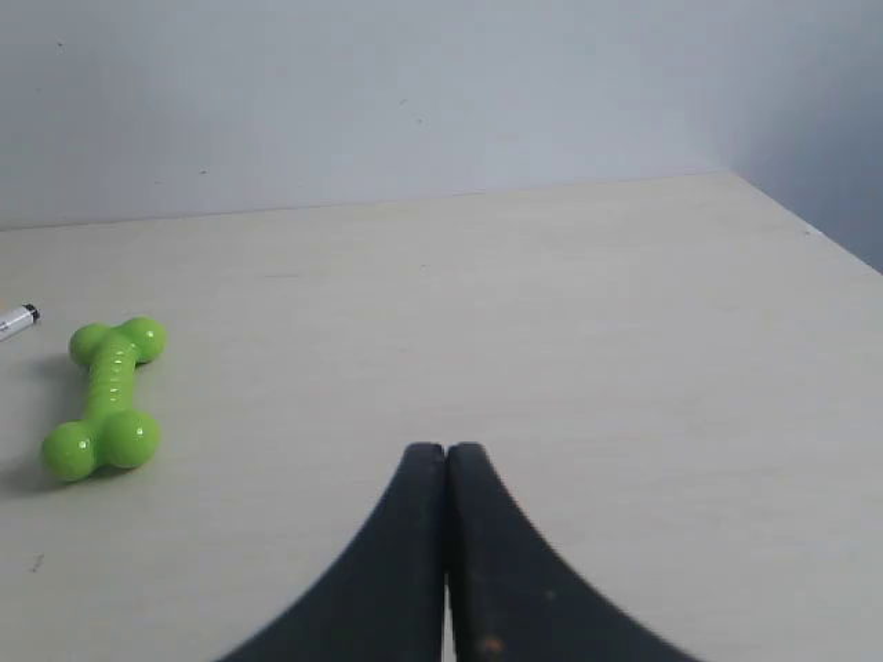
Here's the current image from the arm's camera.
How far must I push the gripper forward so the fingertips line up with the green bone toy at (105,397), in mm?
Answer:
244
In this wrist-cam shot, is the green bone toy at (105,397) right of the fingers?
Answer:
no
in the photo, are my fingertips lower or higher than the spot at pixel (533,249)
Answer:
lower
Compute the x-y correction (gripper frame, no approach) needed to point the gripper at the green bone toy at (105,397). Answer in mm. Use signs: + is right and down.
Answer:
-186, 110
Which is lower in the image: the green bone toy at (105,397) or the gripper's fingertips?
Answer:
the gripper's fingertips
